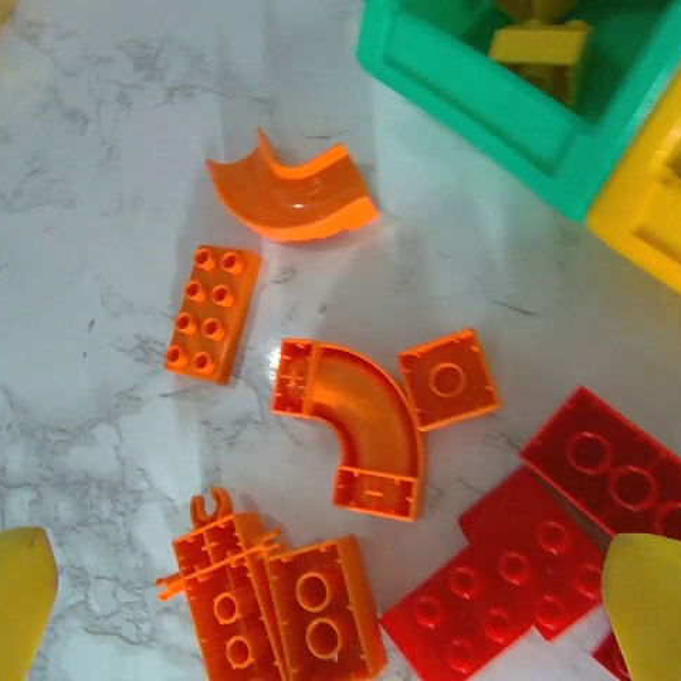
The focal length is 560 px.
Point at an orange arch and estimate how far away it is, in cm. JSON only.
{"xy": [295, 189], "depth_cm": 25.4}
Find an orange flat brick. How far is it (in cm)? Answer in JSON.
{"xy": [212, 312], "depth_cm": 26.1}
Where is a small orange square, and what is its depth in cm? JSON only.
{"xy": [450, 379], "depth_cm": 21.2}
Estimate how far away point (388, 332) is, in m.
0.237
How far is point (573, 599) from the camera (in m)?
0.172
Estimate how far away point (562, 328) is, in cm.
21.1
